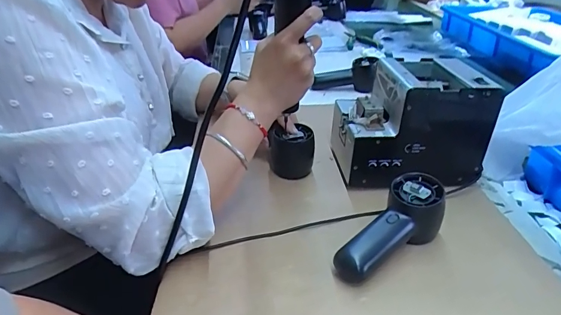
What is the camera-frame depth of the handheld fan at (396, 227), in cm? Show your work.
Edge pixels: (434, 177), (349, 283)
Actual size parallel to the image plane ≈ 15.0 cm
Apparent size = √((434 − 349)² + (283 − 177)²) = 136 px
Focal length ≈ 400 px
Depth = focal length × actual size / apparent size = 400 × 15.0 / 136 = 44.1 cm
